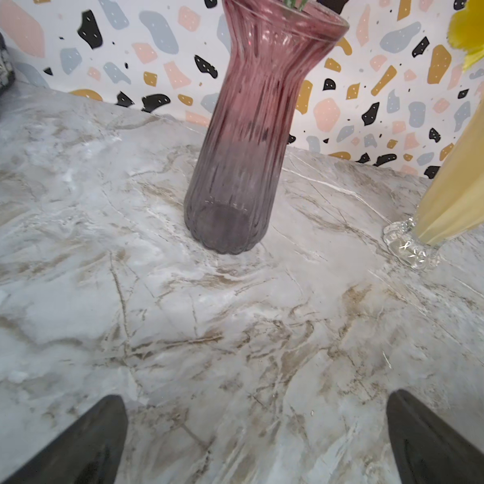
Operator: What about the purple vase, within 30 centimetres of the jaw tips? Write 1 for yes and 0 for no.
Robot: 1
